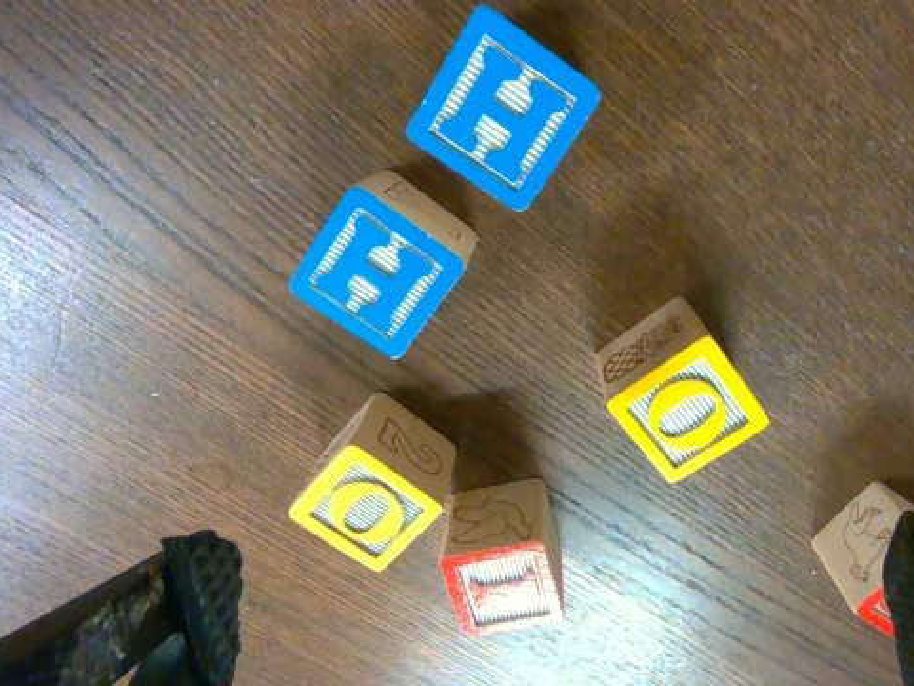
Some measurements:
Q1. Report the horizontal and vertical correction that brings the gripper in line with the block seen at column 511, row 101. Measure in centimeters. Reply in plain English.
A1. Shift it 0.6 centimetres left and 6.1 centimetres up.

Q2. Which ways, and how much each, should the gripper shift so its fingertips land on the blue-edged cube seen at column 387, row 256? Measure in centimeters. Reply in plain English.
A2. 3.4 centimetres left, 3.0 centimetres up and 6.0 centimetres forward, gripper frame.

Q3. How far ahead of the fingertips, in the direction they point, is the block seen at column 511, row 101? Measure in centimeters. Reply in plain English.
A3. Still 6.3 centimetres.

